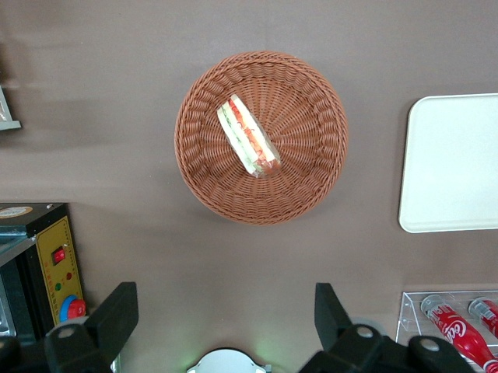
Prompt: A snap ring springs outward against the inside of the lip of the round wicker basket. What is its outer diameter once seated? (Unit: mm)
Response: 274

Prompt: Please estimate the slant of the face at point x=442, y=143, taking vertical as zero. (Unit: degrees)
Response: 90

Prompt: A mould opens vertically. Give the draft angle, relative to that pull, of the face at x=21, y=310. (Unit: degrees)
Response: 88

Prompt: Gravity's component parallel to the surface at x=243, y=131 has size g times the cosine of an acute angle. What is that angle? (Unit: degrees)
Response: 45

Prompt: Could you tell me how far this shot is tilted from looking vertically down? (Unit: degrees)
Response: 16

